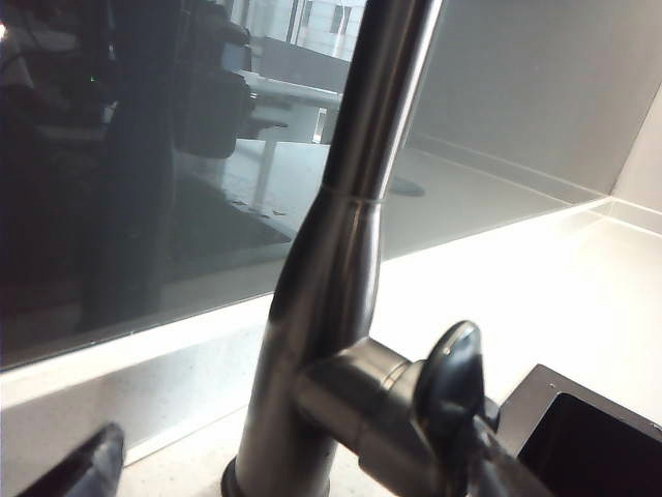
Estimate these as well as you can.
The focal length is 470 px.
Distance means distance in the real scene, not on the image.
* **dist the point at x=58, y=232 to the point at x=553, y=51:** 19.7 inches
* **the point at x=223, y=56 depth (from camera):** 7.7 inches
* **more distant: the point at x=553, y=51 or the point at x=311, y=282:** the point at x=553, y=51
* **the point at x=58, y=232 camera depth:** 6.8 inches
